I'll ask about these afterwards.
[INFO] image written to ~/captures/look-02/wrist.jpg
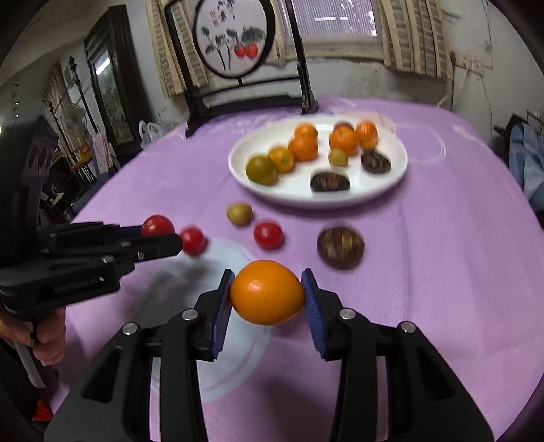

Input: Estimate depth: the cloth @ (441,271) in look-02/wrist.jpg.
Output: Roughly 135mm.
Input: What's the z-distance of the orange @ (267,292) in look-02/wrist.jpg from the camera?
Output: Roughly 97mm.
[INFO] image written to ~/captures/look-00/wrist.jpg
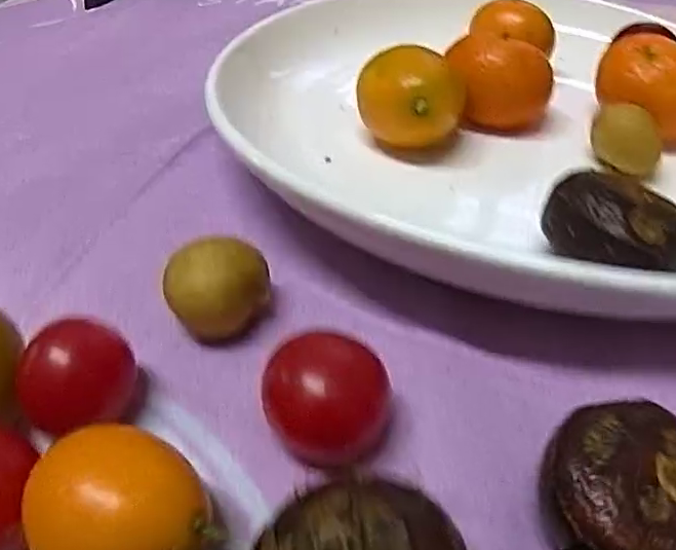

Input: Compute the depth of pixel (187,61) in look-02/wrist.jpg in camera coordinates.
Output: Roughly 877mm.
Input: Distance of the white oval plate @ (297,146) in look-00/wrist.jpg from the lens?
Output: Roughly 227mm.
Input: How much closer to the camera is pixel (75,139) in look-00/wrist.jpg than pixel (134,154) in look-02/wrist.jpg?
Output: 1165mm.
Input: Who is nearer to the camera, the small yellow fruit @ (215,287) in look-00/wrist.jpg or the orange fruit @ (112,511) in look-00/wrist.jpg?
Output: The orange fruit.
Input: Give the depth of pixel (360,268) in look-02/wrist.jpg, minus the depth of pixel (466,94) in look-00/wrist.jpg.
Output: -58mm.
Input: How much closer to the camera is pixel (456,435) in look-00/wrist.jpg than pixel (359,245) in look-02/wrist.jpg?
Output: 27mm.
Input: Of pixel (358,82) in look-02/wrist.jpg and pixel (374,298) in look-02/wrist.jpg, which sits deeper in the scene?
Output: Pixel (358,82) in look-02/wrist.jpg.
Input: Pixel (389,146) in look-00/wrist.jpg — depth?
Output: Roughly 230mm.
